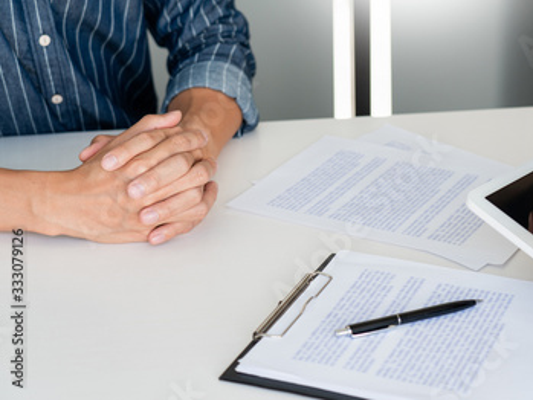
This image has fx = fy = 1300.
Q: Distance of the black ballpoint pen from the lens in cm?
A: 102.7 cm
